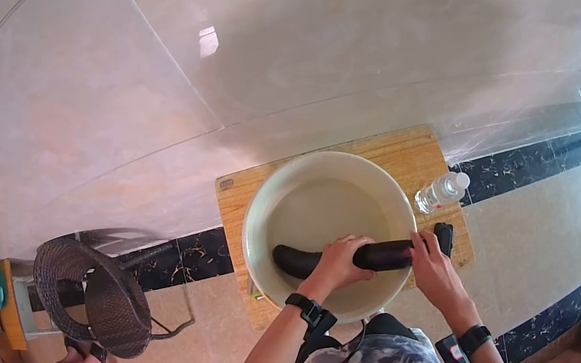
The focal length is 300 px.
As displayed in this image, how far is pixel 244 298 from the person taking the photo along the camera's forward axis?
2.278ft

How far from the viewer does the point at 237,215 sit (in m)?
0.744

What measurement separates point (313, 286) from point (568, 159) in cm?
226.0

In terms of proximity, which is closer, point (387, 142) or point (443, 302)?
point (443, 302)

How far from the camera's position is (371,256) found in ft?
1.881

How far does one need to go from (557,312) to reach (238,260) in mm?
2048

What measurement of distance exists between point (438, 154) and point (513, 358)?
1612mm

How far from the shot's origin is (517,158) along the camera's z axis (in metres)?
1.509

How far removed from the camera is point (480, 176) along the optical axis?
147.3cm

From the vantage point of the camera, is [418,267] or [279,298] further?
[279,298]

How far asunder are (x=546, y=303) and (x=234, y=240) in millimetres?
1930

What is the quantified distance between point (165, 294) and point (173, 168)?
3.926 feet

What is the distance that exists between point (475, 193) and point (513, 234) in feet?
1.220

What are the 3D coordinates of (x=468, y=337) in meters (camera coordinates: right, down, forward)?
(0.275, 0.253, 0.361)

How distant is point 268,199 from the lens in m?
0.631

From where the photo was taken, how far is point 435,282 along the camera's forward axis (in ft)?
1.413

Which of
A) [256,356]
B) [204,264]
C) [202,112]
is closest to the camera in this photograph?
[256,356]

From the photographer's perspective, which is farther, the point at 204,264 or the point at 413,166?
the point at 204,264

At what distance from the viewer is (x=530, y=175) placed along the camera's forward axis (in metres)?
1.469

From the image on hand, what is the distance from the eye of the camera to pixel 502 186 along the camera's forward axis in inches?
56.56

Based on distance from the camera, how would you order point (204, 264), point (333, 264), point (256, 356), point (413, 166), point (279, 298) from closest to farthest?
point (256, 356) → point (333, 264) → point (279, 298) → point (413, 166) → point (204, 264)

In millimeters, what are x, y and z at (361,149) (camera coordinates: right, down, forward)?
(181, -85, 747)

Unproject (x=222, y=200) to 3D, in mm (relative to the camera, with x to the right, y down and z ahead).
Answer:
(-179, 49, 759)
